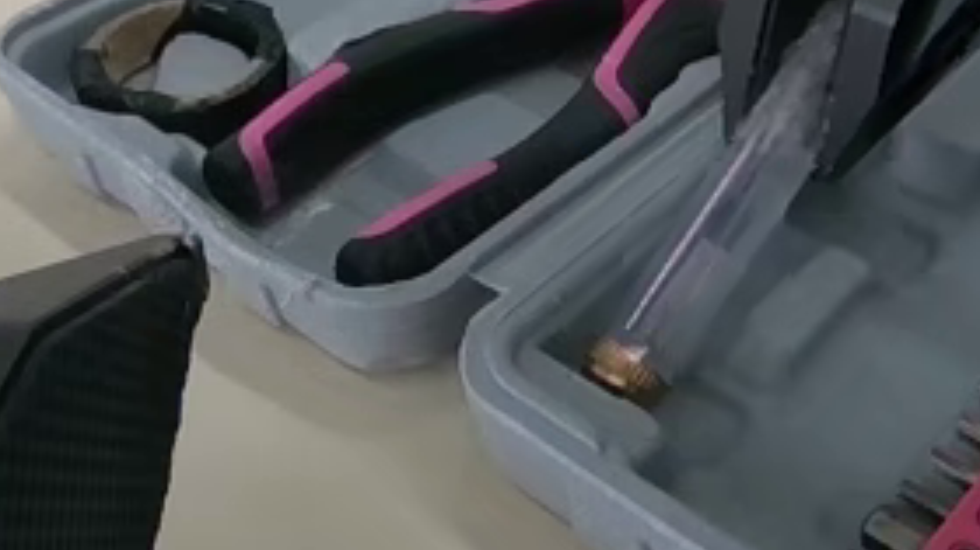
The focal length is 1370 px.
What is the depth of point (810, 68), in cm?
21.5
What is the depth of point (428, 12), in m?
0.28
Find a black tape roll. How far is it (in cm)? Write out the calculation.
Position in the image: (127, 47)
Endpoints: (71, 68), (288, 68)
Span in pixels = 288 - 71 = 217 px
True span ≈ 4.4 cm
Distance from the camera = focal length · true span / span in pixels = 1370 · 4.4 / 217 = 27.8 cm
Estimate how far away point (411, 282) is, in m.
0.21
